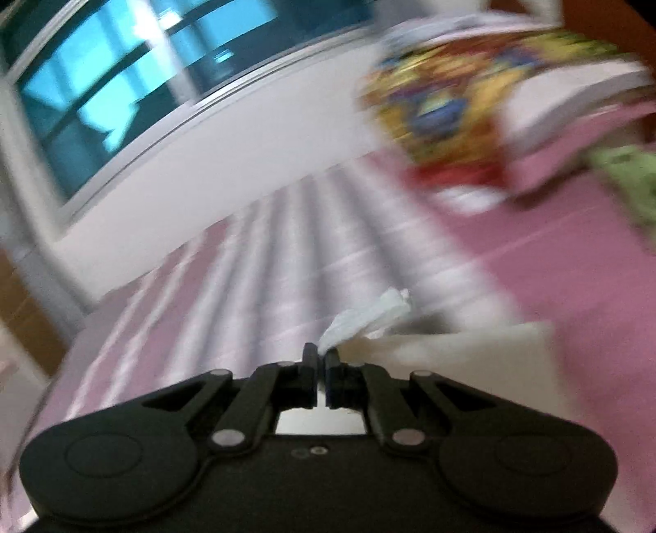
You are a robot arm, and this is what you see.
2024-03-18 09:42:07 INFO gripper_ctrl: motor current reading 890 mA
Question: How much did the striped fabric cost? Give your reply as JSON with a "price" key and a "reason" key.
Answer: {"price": null, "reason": "The photo can't show what the fabric cost."}

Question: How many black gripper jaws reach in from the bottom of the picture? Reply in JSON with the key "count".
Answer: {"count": 2}

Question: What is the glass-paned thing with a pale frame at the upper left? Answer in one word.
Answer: Window

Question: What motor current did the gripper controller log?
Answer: It logged a motor current of 890 mA.

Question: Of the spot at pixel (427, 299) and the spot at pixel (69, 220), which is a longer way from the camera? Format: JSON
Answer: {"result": "spot at pixel (69, 220)"}

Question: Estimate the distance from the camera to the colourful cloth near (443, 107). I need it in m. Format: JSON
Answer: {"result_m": 0.369}

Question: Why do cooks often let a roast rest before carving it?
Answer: So it keeps more juice

